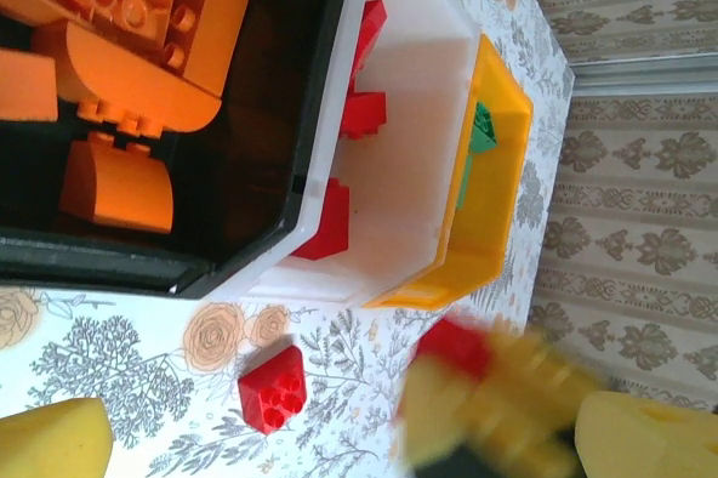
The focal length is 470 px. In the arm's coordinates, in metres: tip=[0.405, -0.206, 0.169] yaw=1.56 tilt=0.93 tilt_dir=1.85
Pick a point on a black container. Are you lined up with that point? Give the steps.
Black container: at (246, 261)
Spot straight below the gripper: (39, 285)
Offset right in the image ≈ 0.057 m
Offset up in the image ≈ 0.007 m
Image right, in the arm's axes = (cos(yaw), sin(yaw)) = (cos(1.56), sin(1.56)) = (0.011, 1.000)
Image up, in the arm's axes = (-sin(yaw), cos(yaw)) = (-1.000, 0.011)
Move = offset right × image right + offset up × image up = 0.057 × (0.011, 1.000) + 0.007 × (-1.000, 0.011) = (-0.006, 0.057) m
New position = tip + move = (0.405, -0.206) + (-0.006, 0.057) = (0.399, -0.149) m
Length of the move = √((-0.006)² + 0.057²) = 0.057 m
Lined up (within 0.02 m)? 0.057 ≥ 0.02, so no
